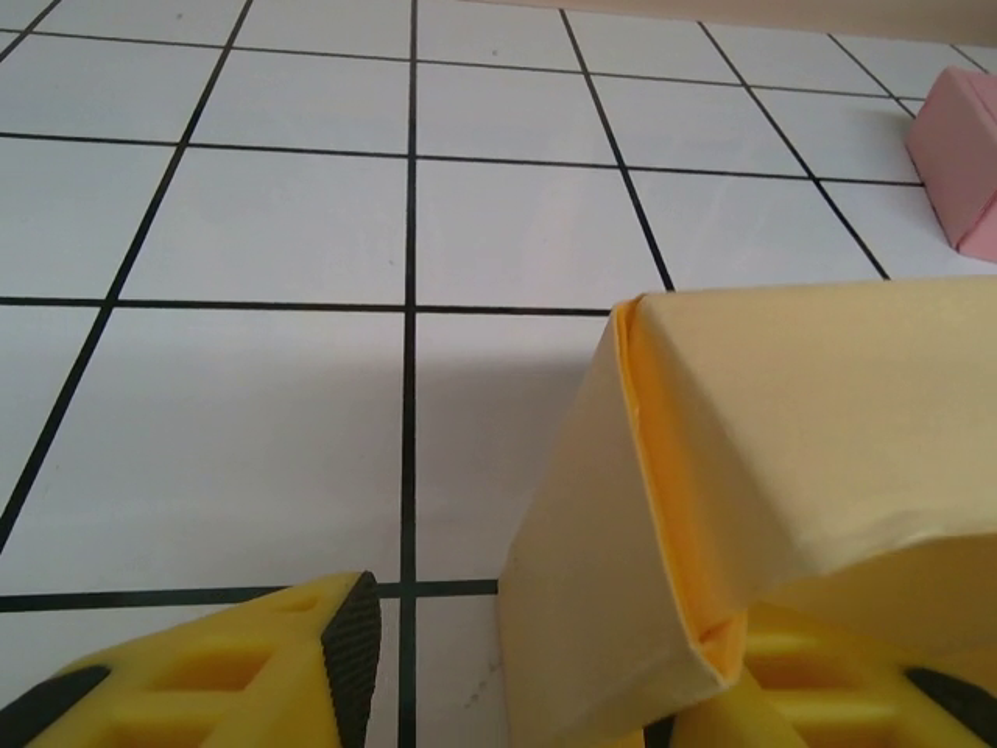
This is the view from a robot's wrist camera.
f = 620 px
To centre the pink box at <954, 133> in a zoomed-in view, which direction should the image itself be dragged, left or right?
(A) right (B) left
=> (B) left
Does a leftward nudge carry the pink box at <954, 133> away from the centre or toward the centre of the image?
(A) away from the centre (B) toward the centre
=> (B) toward the centre
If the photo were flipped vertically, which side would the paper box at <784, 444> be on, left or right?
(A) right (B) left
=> (A) right
